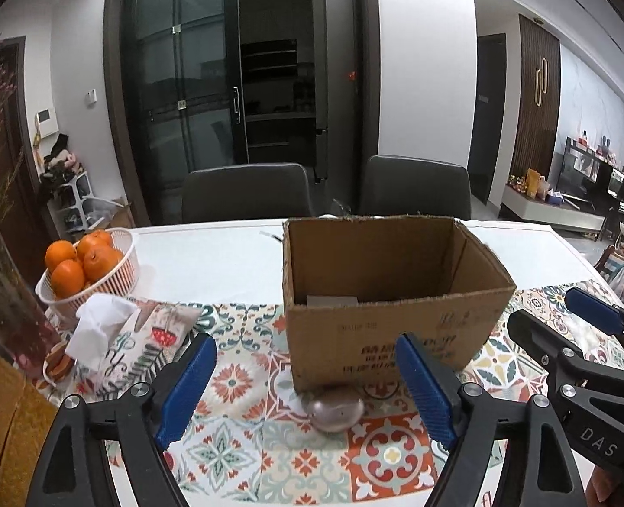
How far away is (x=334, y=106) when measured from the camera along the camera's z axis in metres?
1.406

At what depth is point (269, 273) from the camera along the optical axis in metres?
0.479

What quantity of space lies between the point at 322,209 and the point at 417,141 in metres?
0.797

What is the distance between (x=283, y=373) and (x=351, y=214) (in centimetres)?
158.2

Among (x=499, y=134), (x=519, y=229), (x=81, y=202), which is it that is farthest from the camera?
(x=499, y=134)

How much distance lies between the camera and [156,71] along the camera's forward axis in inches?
42.97

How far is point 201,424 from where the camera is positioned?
241 millimetres

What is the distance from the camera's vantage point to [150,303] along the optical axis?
1.066 feet

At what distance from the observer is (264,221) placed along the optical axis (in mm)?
648

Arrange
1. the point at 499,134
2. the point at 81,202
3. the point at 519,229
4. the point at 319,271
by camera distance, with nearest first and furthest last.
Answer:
1. the point at 319,271
2. the point at 519,229
3. the point at 81,202
4. the point at 499,134

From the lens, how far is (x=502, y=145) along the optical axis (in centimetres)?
216.0

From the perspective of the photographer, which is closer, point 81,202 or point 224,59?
point 224,59

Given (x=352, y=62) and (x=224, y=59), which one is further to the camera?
(x=352, y=62)

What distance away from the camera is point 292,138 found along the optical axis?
2.001 metres

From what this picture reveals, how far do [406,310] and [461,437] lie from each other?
0.156 metres

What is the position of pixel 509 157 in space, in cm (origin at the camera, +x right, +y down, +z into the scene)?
(204.4, -101.5, 206.9)

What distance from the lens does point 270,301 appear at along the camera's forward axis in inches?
16.48

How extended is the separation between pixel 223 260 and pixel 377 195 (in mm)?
521

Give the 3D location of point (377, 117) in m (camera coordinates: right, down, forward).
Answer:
(0.343, -0.714, 1.234)

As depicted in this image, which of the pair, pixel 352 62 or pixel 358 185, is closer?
pixel 352 62

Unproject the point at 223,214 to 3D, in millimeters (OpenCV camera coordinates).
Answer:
(-244, -109, 702)

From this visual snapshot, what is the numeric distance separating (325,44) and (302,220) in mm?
1461

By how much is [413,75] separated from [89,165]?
6.729ft
